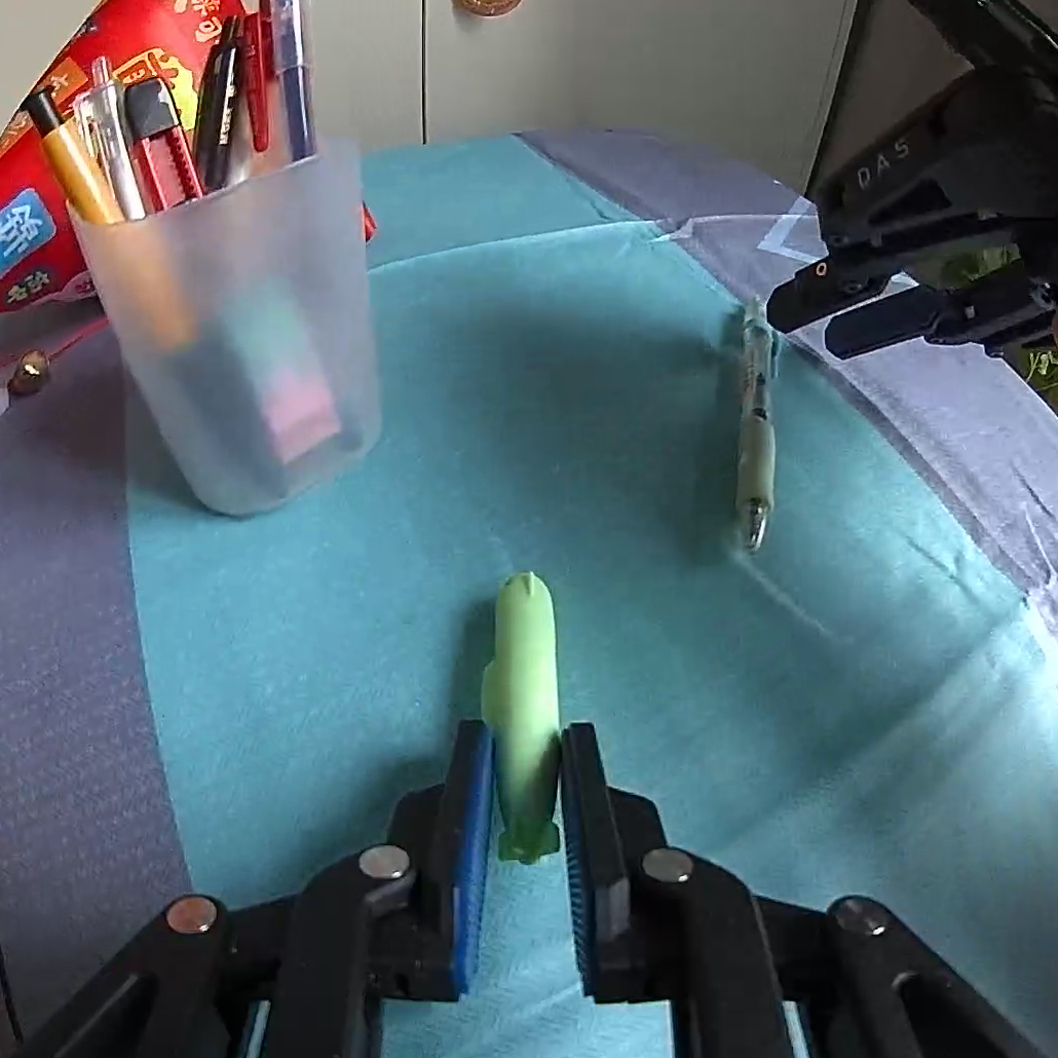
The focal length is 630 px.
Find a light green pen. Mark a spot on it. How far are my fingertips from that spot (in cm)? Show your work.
Where the fingertips would meet: at (532, 747), depth ≈ 13.1 cm
Light green pen: at (521, 680), depth ≈ 12.8 cm
Forward = object depth − fingertip depth = 12.8 − 13.1 = -0.3 cm
Right of the fingertips ≈ -0.2 cm
Down from the fingertips ≈ -1.5 cm
Total distance = √(forward² + right² + down²) = √((-0.3)² + (-0.2)² + (-1.5)²) = 1.5 cm
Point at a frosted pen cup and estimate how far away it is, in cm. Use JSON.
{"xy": [235, 299], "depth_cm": 11.3}
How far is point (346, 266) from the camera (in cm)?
13.1
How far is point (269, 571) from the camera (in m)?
0.157
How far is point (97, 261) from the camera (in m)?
0.096
